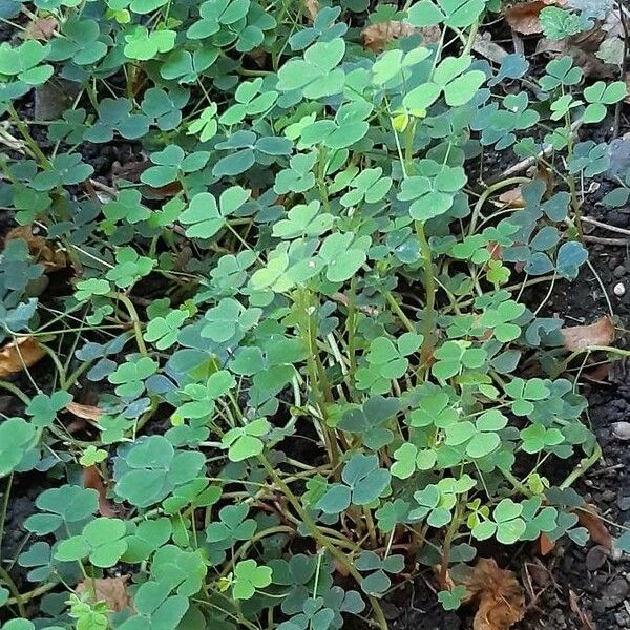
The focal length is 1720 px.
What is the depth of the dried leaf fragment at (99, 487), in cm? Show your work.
Edge pixels: (87, 467), (107, 517)
Real span ≈ 2.5 cm
Apparent span = √((107 - 87)² + (517 - 467)²) = 54 px
Distance = focal length × real span / apparent span = 1720 × 2.5 / 54 = 79.6 cm
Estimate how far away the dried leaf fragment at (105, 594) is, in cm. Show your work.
Edge pixels: (76, 592), (128, 592)
Real span ≈ 2.3 cm
Apparent span = 128 - 76 = 52 px
Distance = focal length × real span / apparent span = 1720 × 2.3 / 52 = 76.1 cm
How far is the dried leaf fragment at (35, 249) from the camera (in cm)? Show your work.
Edge pixels: (9, 231), (66, 266)
Real span ≈ 3.4 cm
Apparent span = √((66 - 9)² + (266 - 231)²) = 67 px
Distance = focal length × real span / apparent span = 1720 × 3.4 / 67 = 87.3 cm
